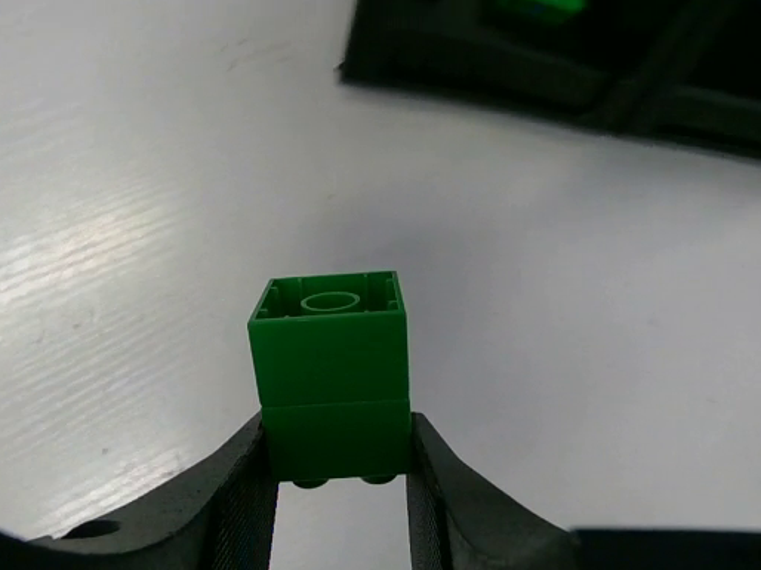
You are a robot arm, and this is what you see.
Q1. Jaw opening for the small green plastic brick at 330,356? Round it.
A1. About 3 centimeters

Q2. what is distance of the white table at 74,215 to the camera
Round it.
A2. About 23 centimeters

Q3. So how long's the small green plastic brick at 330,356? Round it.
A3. About 5 centimeters

